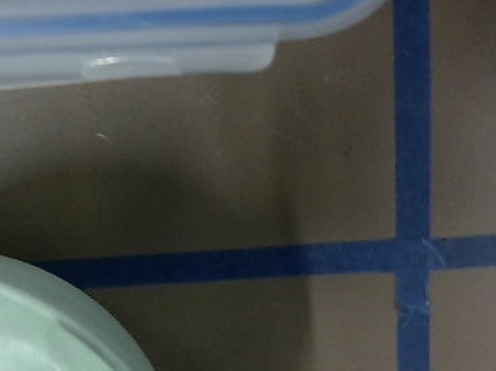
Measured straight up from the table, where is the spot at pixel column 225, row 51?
7.1 cm
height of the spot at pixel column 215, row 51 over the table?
7.2 cm
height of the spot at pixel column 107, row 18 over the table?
7.7 cm
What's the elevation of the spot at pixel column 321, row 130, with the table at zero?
0.0 cm
